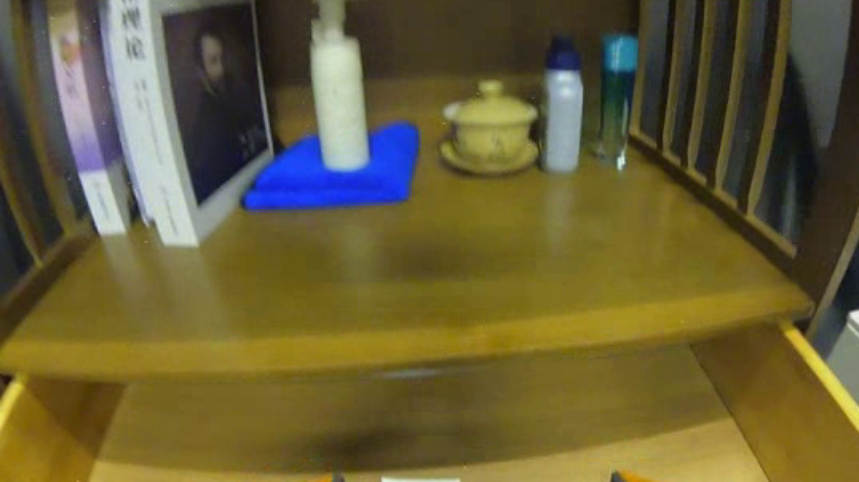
A gripper closing on the lidded ceramic cup needs an opening of about 0.07 metres.
In this photo, of the countertop stand books and the white pump bottle, the one closer to the camera is the countertop stand books.
The camera is separated from the blue cloth by 0.42 metres.
The segment joining the blue cloth located at (336, 169) and the lidded ceramic cup located at (490, 128) has a length of 0.14 metres.
